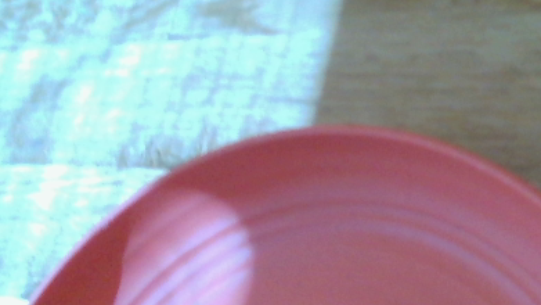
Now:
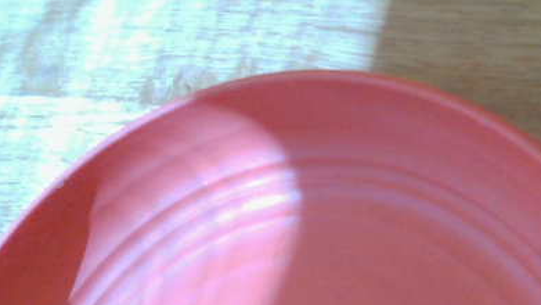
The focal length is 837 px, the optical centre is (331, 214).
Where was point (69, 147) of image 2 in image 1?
[55, 209]
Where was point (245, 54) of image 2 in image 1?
[207, 123]
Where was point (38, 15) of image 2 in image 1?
[24, 97]
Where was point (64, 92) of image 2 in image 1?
[50, 160]
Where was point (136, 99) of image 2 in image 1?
[113, 163]
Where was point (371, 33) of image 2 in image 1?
[311, 103]
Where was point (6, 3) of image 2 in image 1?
out of view
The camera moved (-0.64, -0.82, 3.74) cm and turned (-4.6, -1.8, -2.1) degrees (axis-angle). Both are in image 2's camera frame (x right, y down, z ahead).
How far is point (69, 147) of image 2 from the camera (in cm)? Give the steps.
In image 1: (55, 209)
Lens distortion: small
Corrected for the turn = (55, 209) rotated by (4.6, 1.8, 2.1) degrees = (84, 132)
Disparity in x = 84 − 69 = 15 px
Pixels from centre = 84 − 331 = -247 px
Depth = (focal length × move right − pixels from centre × move ahead) / disparity = (837 × (-0.64) − (-247) × 3.74) / 15 = (-535.68 − (-923.78)) / 15 = 388.1 / 15 = 25.9 cm
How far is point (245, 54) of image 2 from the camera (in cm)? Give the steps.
In image 1: (207, 123)
Lens distortion: small
Corrected for the turn = (207, 123) rotated by (4.6, 1.8, 2.1) degrees = (237, 51)
Disparity in x = 237 − 245 = -8 px, too small to triangulate
Estimated depth ≈ 23.1 cm
